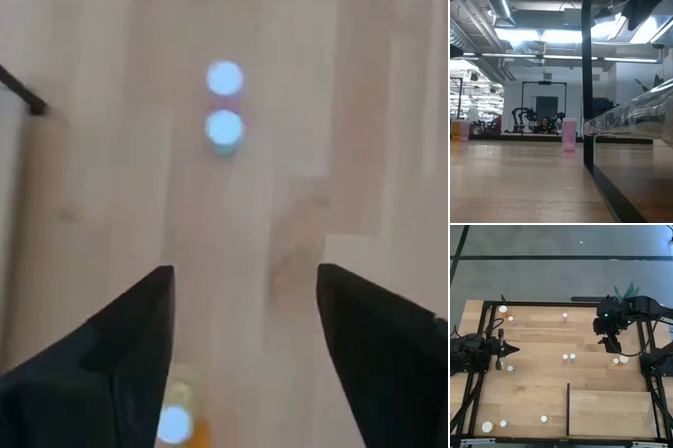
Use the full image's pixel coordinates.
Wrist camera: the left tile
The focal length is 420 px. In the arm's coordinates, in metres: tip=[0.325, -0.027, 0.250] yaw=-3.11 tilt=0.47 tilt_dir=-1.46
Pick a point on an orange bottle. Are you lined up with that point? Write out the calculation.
Orange bottle: at (178, 426)
Spot straight below the gripper: (231, 266)
Error right in the picture ≈ -0.040 m
Error up in the picture ≈ -0.113 m
Picture right, in the arm's axes = (cos(yaw), sin(yaw)) = (cos(-3.11), sin(-3.11)) = (-1.000, -0.032)
Picture up, in the arm's axes = (-sin(yaw), cos(yaw)) = (0.032, -1.000)
Move = error right · picture right + error up · picture up = -0.040 · (-1.000, -0.032) + (-0.113) · (0.032, -1.000) = (0.036, 0.114) m
New position = tip + move = (0.325, -0.027) + (0.036, 0.114) = (0.361, 0.087) m
Distance to move = √(0.036² + 0.114²) = 0.120 m
Lined up (within 0.02 m)? 0.120 ≥ 0.02, so no
